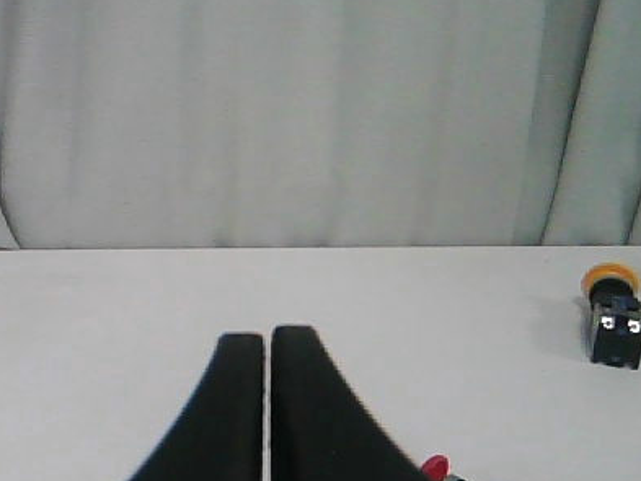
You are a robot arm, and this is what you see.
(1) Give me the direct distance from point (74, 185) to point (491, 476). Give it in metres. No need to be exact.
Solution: 0.39
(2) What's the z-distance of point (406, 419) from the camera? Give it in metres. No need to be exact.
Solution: 0.49
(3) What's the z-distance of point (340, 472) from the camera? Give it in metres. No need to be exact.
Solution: 0.08
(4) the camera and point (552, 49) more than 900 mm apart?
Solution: No
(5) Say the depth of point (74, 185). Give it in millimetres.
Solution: 638
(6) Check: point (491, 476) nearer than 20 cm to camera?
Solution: No
